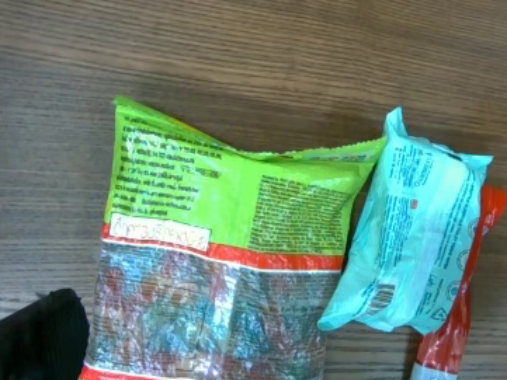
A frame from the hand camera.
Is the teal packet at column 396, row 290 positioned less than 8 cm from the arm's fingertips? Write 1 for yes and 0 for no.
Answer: 0
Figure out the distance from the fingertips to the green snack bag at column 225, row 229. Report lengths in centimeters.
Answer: 14.2 cm.
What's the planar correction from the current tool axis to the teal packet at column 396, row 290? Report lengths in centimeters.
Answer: Right: 4.4 cm, then down: 10.5 cm.
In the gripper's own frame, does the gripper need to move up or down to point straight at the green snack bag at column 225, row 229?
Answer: Down.
